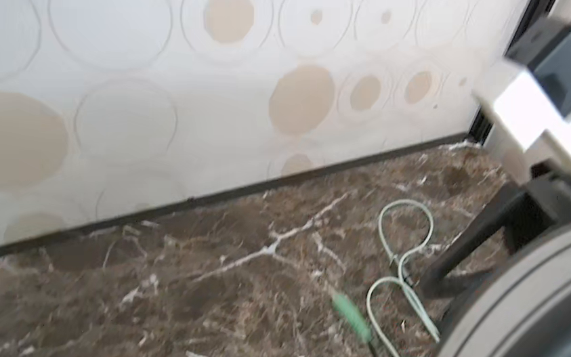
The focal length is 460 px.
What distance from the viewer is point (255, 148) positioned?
2.265ft

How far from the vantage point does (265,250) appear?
0.598m

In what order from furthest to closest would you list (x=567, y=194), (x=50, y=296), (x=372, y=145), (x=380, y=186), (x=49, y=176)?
(x=372, y=145) > (x=380, y=186) > (x=49, y=176) > (x=50, y=296) > (x=567, y=194)

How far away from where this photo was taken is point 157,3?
523 millimetres

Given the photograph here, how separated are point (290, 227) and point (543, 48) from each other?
484mm

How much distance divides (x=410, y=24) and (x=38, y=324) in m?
0.572

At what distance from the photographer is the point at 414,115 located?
0.812 metres

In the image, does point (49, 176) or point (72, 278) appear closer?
point (72, 278)

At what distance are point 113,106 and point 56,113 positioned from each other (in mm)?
51

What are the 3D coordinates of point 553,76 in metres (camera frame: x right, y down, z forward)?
(0.109, -0.040, 0.174)

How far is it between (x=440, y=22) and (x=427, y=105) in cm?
14.9

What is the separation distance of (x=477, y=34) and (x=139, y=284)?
626 millimetres

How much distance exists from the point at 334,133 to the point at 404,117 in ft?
0.475

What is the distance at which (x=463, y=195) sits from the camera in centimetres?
73.7

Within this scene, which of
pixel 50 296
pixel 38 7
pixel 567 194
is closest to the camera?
pixel 567 194

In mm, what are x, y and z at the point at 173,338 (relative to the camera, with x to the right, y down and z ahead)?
(-111, 158, 499)

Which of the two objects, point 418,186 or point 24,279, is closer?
point 24,279

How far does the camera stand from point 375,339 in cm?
51.7

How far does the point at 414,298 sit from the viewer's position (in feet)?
1.835

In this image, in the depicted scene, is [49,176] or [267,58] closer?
[49,176]

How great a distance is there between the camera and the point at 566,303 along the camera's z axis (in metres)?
0.055

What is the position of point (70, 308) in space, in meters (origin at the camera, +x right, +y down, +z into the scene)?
(-0.208, 0.128, 0.515)

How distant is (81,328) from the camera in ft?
1.641
